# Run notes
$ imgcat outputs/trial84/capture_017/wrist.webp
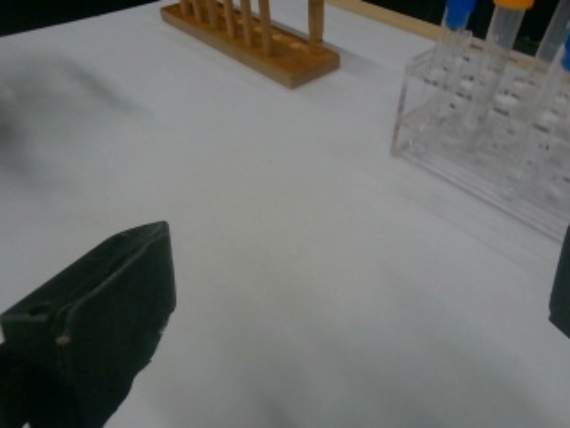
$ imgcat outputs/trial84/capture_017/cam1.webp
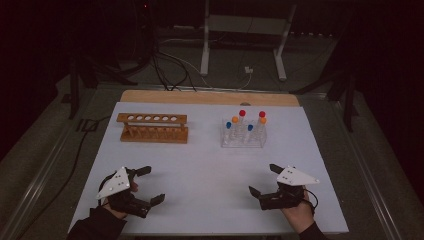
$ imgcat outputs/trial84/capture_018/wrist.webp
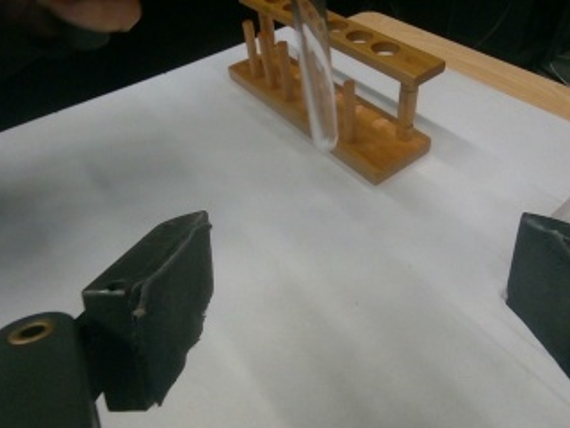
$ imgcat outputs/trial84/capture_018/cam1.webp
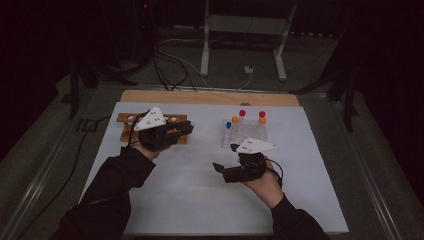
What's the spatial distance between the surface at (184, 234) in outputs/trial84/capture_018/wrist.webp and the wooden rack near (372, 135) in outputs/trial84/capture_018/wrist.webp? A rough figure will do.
28 centimetres.
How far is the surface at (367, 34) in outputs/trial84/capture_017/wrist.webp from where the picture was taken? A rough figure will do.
46 centimetres.
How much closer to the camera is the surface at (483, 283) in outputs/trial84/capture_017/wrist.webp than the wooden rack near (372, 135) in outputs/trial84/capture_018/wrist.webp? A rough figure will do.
13 centimetres.
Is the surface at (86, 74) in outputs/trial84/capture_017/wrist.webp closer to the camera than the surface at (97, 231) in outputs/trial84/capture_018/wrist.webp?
No.
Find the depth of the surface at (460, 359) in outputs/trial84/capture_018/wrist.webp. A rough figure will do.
21 centimetres.
